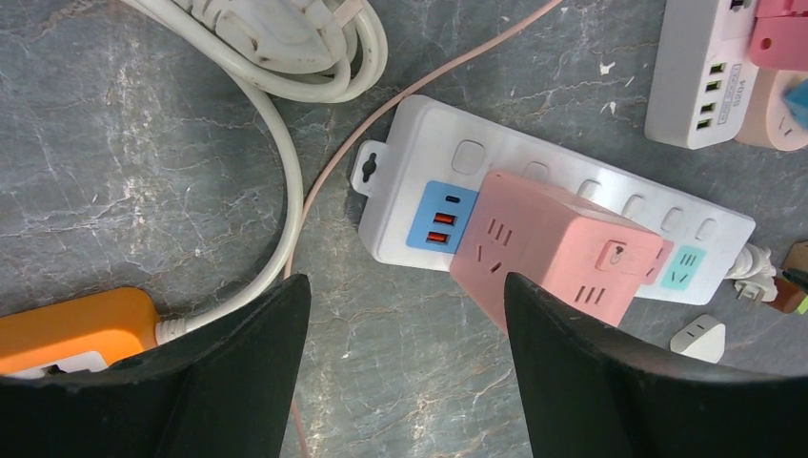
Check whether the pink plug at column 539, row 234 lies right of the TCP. yep
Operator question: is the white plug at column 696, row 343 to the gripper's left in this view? nope
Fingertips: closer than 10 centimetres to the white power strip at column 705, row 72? nope
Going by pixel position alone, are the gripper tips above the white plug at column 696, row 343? yep
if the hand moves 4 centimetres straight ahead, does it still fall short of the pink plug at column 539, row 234 nope
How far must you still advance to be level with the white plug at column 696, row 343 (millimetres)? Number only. 81
